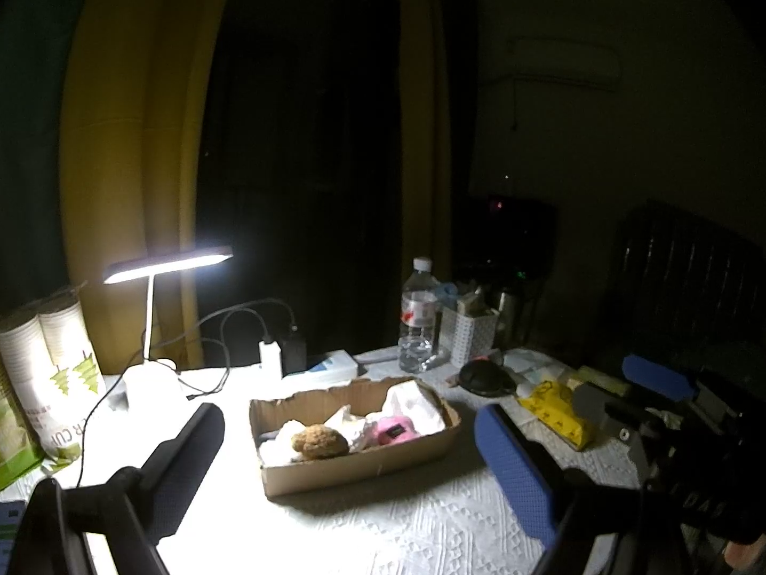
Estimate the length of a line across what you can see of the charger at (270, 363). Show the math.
Actual size ≈ 6.5 cm
Opposite edges: (269, 342), (272, 380)
Apparent size = √((272 - 269)² + (380 - 342)²) = 38 px
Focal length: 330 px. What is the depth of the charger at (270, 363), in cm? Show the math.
Depth = focal length · actual size / apparent size = 330 · 6.5 / 38 = 56.4 cm
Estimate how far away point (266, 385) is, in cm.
53.9
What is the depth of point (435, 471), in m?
0.395
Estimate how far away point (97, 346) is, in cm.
50.6
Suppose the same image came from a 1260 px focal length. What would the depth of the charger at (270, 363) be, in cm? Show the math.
Depth = focal length · actual size / apparent size = 1260 · 6.5 / 38 = 215.5 cm
